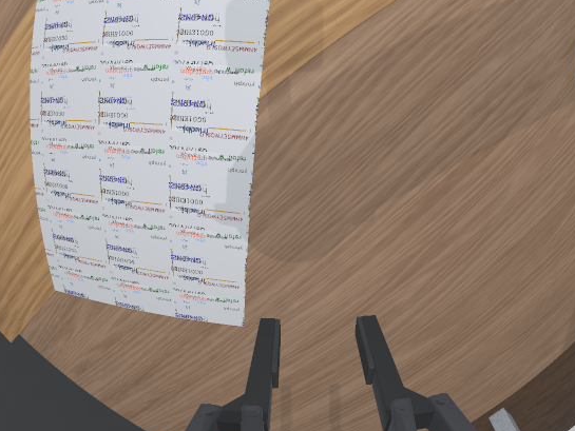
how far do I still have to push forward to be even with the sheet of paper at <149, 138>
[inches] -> Estimated 4.5 inches.
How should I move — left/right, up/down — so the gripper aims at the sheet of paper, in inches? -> 4.8 inches left and 2.9 inches up.
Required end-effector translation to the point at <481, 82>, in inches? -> The fingertips need to go 5.5 inches right, 4.8 inches up and 4.7 inches forward.
